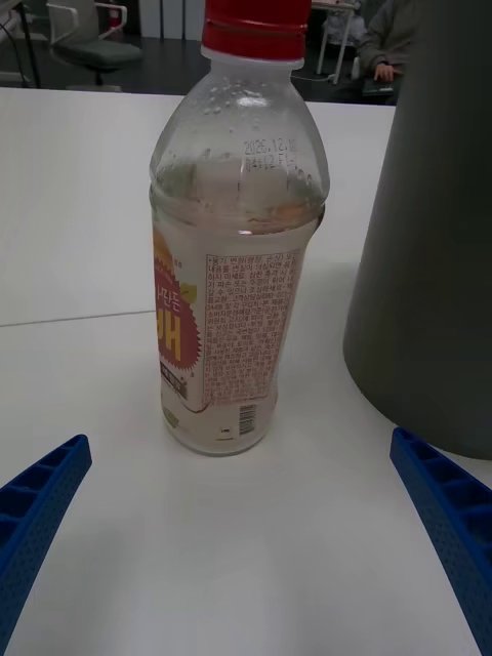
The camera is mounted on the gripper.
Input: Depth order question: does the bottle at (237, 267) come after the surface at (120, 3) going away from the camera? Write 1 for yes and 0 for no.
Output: 0
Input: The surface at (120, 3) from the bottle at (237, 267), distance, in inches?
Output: My estimate is 188.1 inches.
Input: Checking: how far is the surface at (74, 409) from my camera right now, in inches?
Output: Estimated at 9.4 inches.
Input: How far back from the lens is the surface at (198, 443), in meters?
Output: 0.219 meters from the camera.
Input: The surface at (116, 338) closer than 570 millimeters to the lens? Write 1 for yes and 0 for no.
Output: 1
